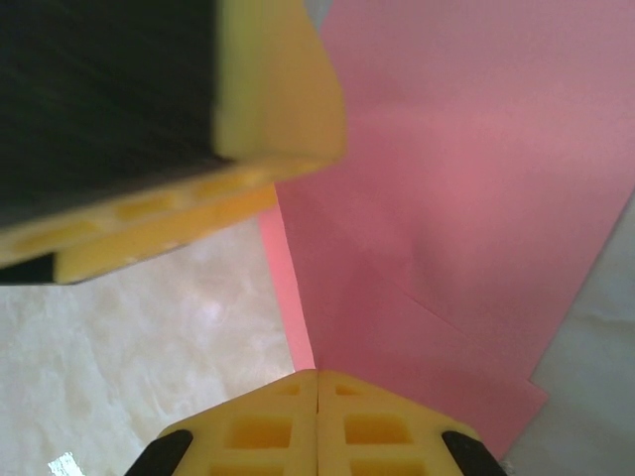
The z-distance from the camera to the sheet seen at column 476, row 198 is 10.7 cm.
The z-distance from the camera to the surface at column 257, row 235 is 14.3 cm.
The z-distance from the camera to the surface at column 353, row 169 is 13.0 cm.
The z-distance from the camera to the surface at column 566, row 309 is 9.4 cm.
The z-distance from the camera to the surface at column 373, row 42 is 12.5 cm.
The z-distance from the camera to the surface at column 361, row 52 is 12.7 cm.
